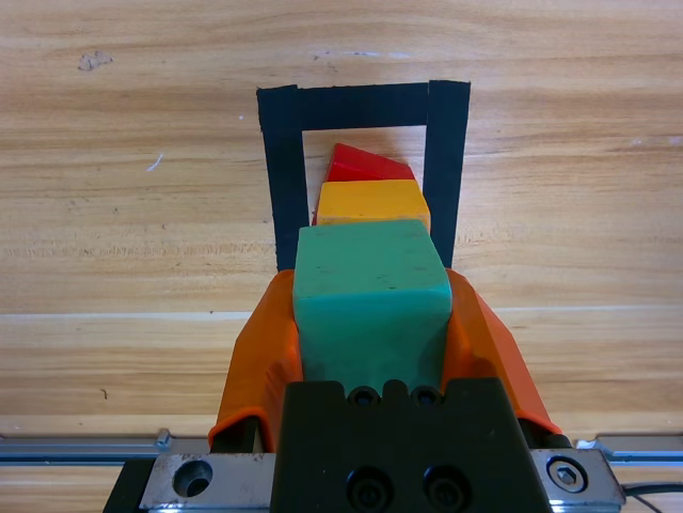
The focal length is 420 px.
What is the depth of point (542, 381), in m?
0.28
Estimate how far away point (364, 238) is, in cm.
12.2
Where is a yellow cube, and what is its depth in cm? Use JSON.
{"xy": [368, 200], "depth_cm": 15.6}
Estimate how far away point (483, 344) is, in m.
0.10
